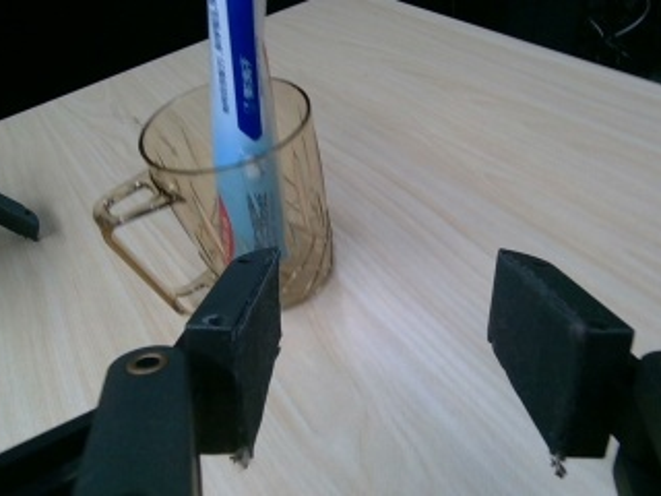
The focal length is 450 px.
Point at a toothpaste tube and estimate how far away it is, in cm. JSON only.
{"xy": [244, 122], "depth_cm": 18.9}
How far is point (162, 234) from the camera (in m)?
0.304
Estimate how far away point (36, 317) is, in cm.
27.0
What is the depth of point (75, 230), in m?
0.320
